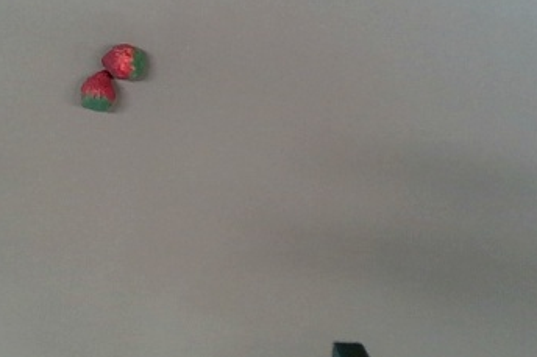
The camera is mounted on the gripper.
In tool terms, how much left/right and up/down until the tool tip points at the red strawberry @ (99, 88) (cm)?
left by 7.6, then up by 5.6
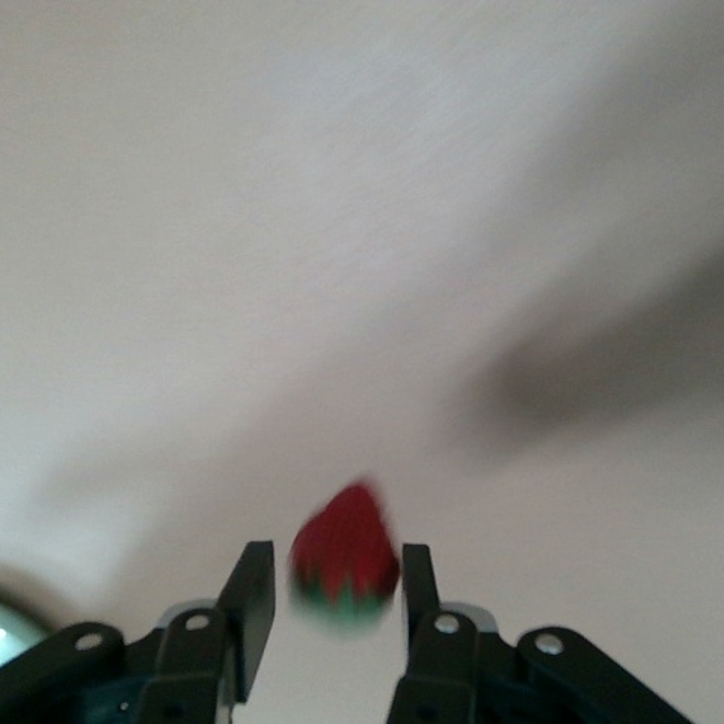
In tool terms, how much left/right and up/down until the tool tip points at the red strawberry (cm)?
right by 0.1, then up by 1.3
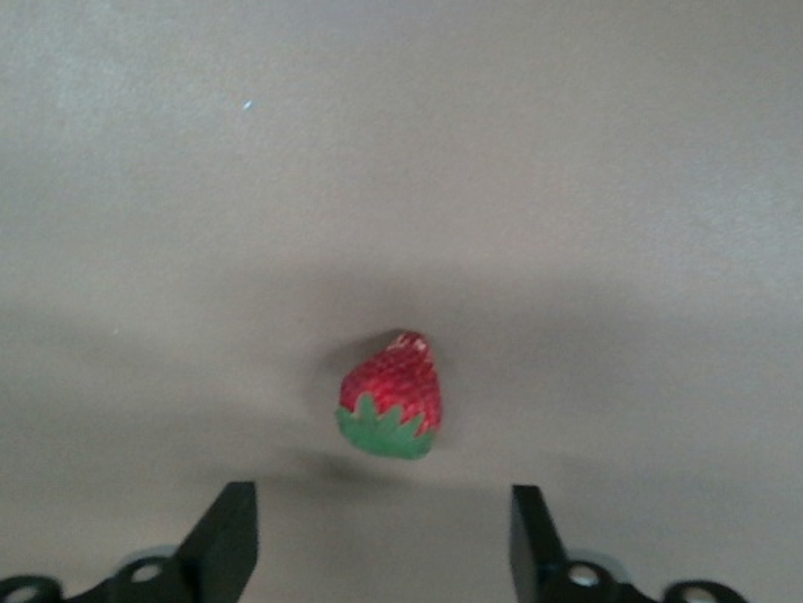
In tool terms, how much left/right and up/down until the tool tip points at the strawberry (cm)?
right by 0.1, then up by 3.0
